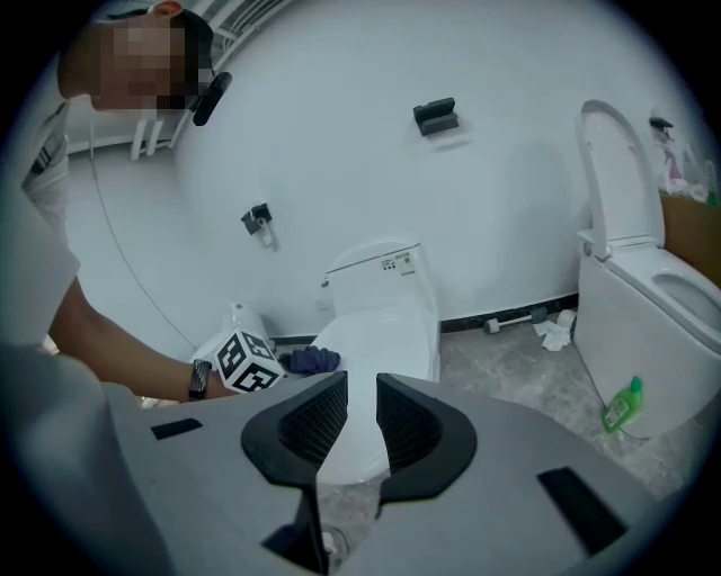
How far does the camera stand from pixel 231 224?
1.080 metres

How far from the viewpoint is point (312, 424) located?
0.072 meters

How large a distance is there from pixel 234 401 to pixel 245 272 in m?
1.548

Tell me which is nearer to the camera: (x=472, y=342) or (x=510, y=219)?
(x=510, y=219)

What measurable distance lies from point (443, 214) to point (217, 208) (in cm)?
162.7

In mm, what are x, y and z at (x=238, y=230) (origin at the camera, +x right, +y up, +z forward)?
(-962, 468, 1083)

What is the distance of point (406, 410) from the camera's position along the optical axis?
76 mm

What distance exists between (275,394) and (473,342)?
969 mm

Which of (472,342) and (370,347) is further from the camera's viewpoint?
(472,342)

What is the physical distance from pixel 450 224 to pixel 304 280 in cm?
91.5

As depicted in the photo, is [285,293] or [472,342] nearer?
[472,342]

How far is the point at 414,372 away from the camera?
301 mm

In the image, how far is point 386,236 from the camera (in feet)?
2.657

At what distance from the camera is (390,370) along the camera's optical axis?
0.328 m

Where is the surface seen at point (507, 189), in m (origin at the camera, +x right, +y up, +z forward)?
(0.618, 0.439, 0.536)

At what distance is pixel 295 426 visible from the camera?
0.061 meters

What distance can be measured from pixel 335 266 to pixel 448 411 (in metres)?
0.616

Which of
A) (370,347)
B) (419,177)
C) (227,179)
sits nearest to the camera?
(370,347)

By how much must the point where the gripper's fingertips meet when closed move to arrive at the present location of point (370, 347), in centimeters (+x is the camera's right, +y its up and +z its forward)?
(2.2, -8.7, 30.5)

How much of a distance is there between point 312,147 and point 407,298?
2.872ft

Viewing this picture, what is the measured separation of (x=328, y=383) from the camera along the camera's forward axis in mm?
92

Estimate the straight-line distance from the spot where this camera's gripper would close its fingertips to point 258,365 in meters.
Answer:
0.175

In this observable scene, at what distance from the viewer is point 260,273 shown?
120.6 centimetres

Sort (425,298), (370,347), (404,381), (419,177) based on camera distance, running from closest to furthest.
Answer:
(404,381)
(370,347)
(425,298)
(419,177)

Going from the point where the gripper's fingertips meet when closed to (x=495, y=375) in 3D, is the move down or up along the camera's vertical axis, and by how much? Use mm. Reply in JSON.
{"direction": "down", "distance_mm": 310}

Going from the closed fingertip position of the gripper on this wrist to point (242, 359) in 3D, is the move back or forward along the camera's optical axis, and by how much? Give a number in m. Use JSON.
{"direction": "forward", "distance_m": 0.085}

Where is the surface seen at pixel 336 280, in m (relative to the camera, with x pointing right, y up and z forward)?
(-0.108, 0.040, 0.652)
